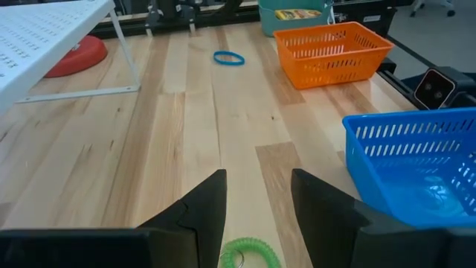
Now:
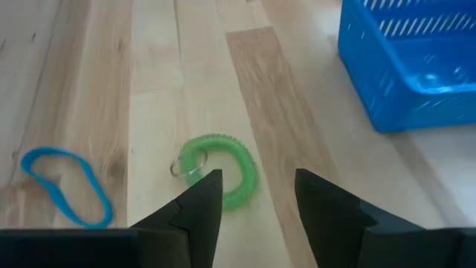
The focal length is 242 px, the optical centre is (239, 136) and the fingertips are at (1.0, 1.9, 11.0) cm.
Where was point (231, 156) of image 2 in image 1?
[262, 259]
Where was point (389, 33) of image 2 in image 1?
[374, 154]
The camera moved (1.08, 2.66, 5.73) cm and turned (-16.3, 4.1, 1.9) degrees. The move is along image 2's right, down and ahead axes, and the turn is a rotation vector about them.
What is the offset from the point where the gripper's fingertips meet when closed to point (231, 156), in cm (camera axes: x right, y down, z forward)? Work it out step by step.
Match in image 1: (262, 259)
Lens distortion: small
Without the rotation = (262, 259) rotated by (16.3, -4.1, -1.9) degrees = (246, 181)
Parallax in y = 181 - 156 = 25 px
Pixels from centre = 181 - 136 = 45 px
Depth = (focal length * move down - pixels from centre * move ahead) / parallax = (242 * 2.66 - 45 * 5.73) / 25 = (643.72 - 257.85) / 25 = 385.87 / 25 = 15.4 cm
Right of the camera = (x - centre x) * depth / focal length = (231 - 239) * 15.4 / 242 = -0.5 cm
Down from the camera = (y - centre y) * depth / focal length = (156 - 136) * 15.4 / 242 = 1.3 cm
From the fingertips = (right, down, depth) - fingertips = (-0.5, 1.3, 15.4) - (1.0, 1.9, 11.0) = (-1.5, -0.6, 4.4) cm
Would closing now pinch that exact spot? no
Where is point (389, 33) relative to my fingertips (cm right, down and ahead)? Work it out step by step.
Match in image 1: (374, 154)
Lens distortion: small
Without the rotation = (374, 154) rotated by (16.3, -4.1, -1.9) degrees = (354, 81)
Parallax in y = 81 - 33 = 48 px
Pixels from centre = 81 - 136 = -55 px
Depth = (focal length * move down - pixels from centre * move ahead) / parallax = (242 * 2.66 - (-55) * 5.73) / 48 = (643.72 - (-315.15)) / 48 = 958.87 / 48 = 20.0 cm
Right of the camera ~ 12.6 cm
Down from the camera ~ -8.6 cm
From the fingertips = (right, down, depth) - fingertips = (12.6, -8.6, 20.0) - (1.0, 1.9, 11.0) = (11.6, -10.5, 9.0) cm
Would closing now pinch that exact spot? no
